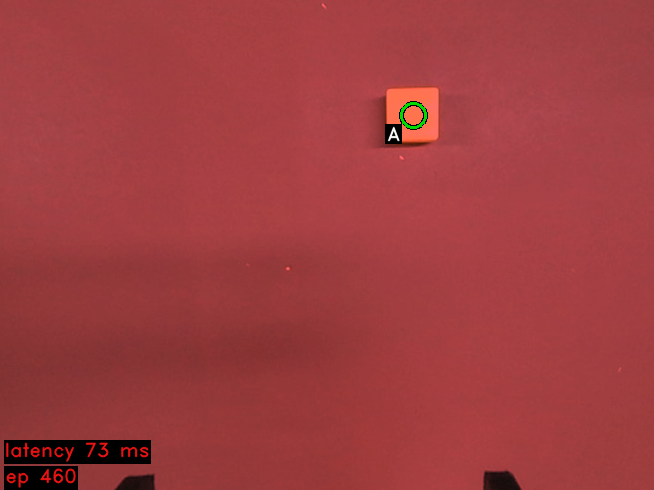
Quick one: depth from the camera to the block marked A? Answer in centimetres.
Roughly 54.1cm.
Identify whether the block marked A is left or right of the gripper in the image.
Right, no doubt.
